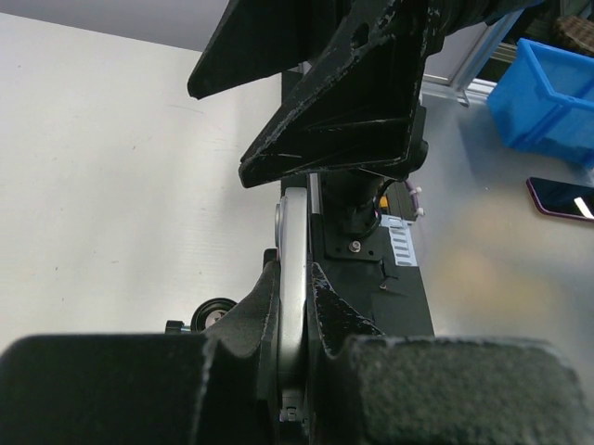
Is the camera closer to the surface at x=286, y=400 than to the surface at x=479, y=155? yes
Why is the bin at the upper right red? The bin at the upper right is actually blue, not red.
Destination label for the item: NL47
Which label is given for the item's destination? NL47
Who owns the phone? The photo can't show who the owner is.
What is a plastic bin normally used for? It is normally used for storing or carrying things.
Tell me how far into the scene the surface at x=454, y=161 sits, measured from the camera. around 22 inches
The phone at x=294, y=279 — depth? around 4 inches
